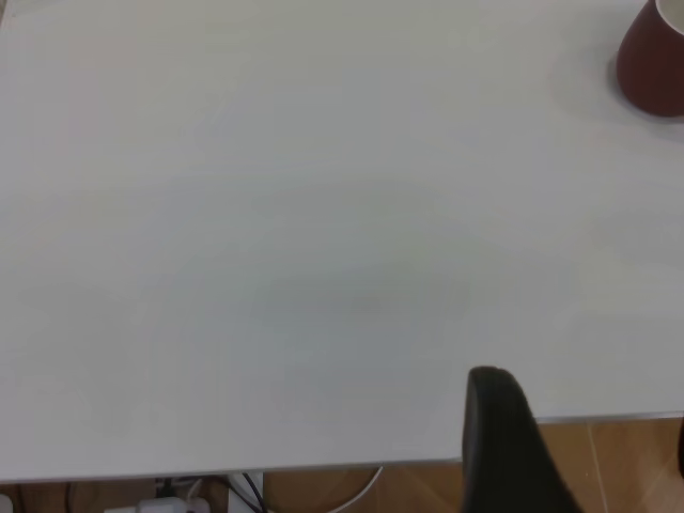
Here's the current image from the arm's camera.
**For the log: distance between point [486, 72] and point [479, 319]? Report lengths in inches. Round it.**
9

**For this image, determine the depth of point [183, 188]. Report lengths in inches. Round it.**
21

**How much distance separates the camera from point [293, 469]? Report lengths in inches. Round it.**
17

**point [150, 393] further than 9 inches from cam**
yep

